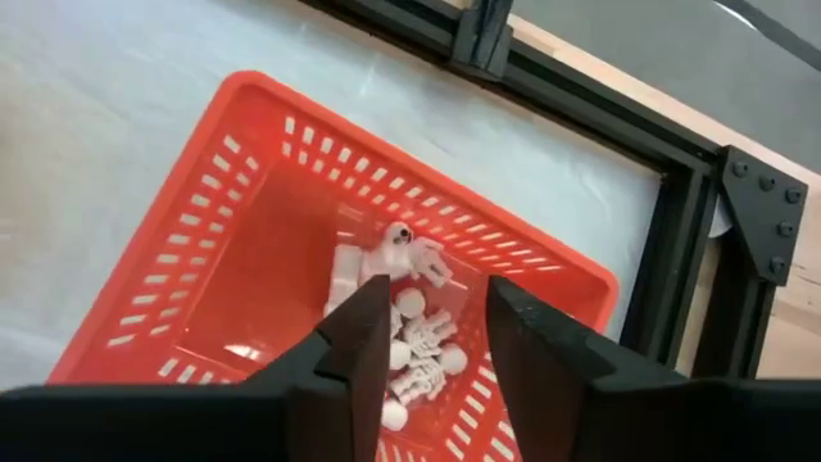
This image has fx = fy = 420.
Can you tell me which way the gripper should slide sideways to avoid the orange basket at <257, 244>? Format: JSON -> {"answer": "right"}
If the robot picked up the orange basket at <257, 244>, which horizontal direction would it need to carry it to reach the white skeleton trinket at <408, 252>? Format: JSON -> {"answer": "right"}
